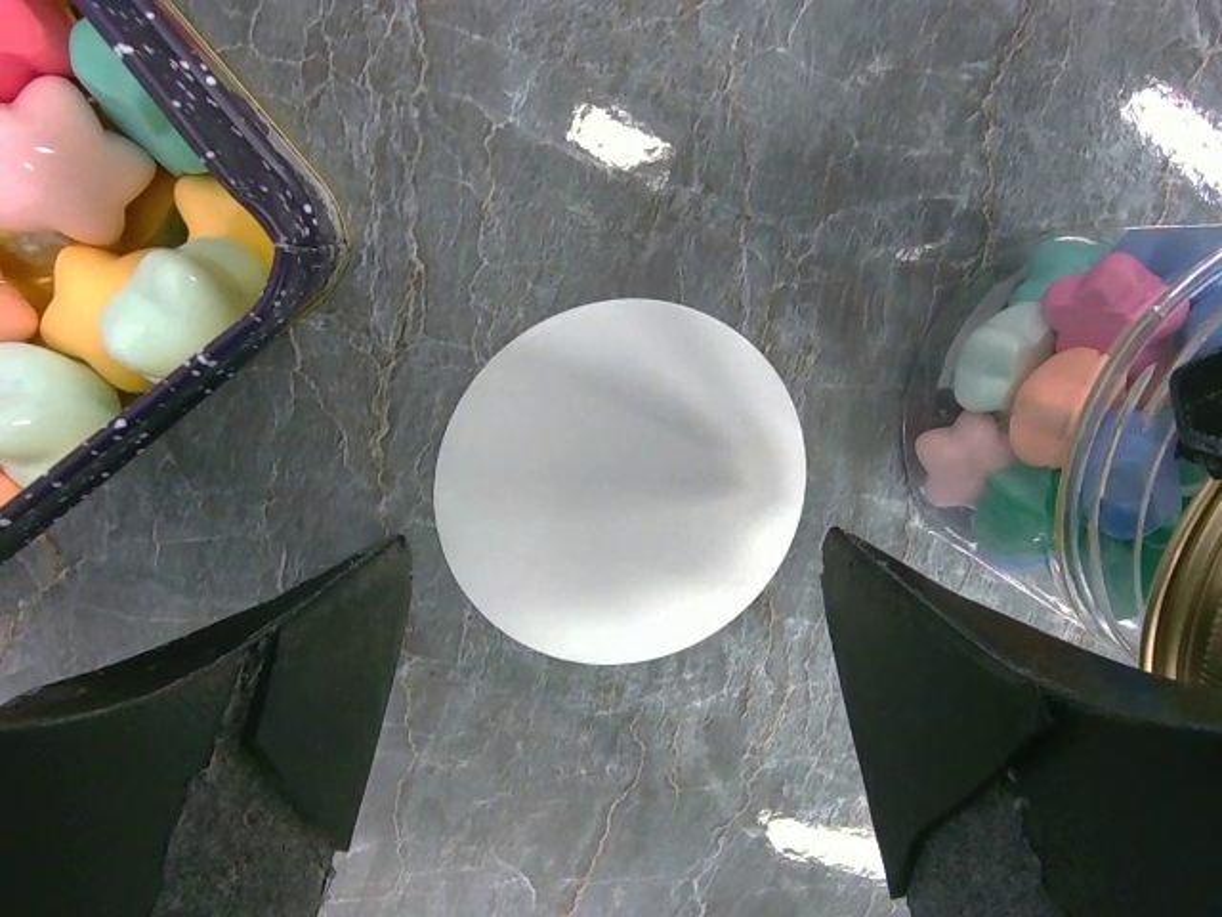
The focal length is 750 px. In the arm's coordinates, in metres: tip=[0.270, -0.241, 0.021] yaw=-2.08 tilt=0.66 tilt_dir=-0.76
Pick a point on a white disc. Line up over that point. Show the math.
White disc: pixel (621, 480)
Where the gripper would land: (603, 534)
Offset right in the picture ≈ 0.004 m
Offset up in the picture ≈ 0.013 m
Picture right, in the arm's axes = (cos(yaw), sin(yaw)) = (cos(-2.08), sin(-2.08)) = (-0.487, -0.873)
Picture up, in the arm's axes = (-sin(yaw), cos(yaw)) = (0.873, -0.487)
Move = offset right * picture right + offset up * picture up = 0.004 * (-0.487, -0.873) + 0.013 * (0.873, -0.487) = (0.009, -0.010) m
Target = tip + move = (0.270, -0.241) + (0.009, -0.010) = (0.279, -0.251) m
Distance to move = sqrt(0.009^2 + (-0.010)^2) = 0.013 m
Lined up before moving (within 0.02 m)? 0.013 < 0.02, so yes
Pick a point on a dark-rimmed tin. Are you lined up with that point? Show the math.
Dark-rimmed tin: pixel (289, 182)
Where the gripper would land: (603, 534)
Offset right in the picture ≈ -0.045 m
Offset up in the picture ≈ 0.065 m
Picture right, in the arm's axes = (cos(yaw), sin(yaw)) = (cos(-2.08), sin(-2.08)) = (-0.487, -0.873)
Picture up, in the arm's axes = (-sin(yaw), cos(yaw)) = (0.873, -0.487)
Move = offset right * picture right + offset up * picture up = -0.045 * (-0.487, -0.873) + 0.065 * (0.873, -0.487) = (0.079, 0.008) m
Target = tip + move = (0.270, -0.241) + (0.079, 0.008) = (0.349, -0.233) m
Distance to move = sqrt(0.079^2 + 0.008^2) = 0.079 m
Lined up (within 0.02 m)? 0.079 >= 0.02, so no
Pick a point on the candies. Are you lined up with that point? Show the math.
Candies: pixel (1041, 409)
Where the gripper would land: (603, 534)
Offset right in the picture ≈ 0.081 m
Offset up in the picture ≈ 0.029 m
Picture right, in the arm's axes = (cos(yaw), sin(yaw)) = (cos(-2.08), sin(-2.08)) = (-0.487, -0.873)
Picture up, in the arm's axes = (-sin(yaw), cos(yaw)) = (0.873, -0.487)
Move = offset right * picture right + offset up * picture up = 0.081 * (-0.487, -0.873) + 0.029 * (0.873, -0.487) = (-0.014, -0.085) m
Target = tip + move = (0.270, -0.241) + (-0.014, -0.085) = (0.256, -0.326) m
Distance to move = sqrt((-0.014)^2 + (-0.085)^2) = 0.086 m
Lined up (within 0.02 m)? 0.086 >= 0.02, so no
